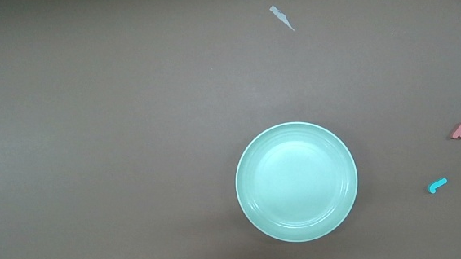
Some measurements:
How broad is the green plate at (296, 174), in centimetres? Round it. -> That'd be about 20 centimetres.
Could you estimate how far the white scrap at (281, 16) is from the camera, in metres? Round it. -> It's 0.52 metres away.
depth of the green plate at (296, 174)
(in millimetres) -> Somewhere near 532 millimetres.
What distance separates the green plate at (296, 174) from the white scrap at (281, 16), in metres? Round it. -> Best guess: 0.26 metres.
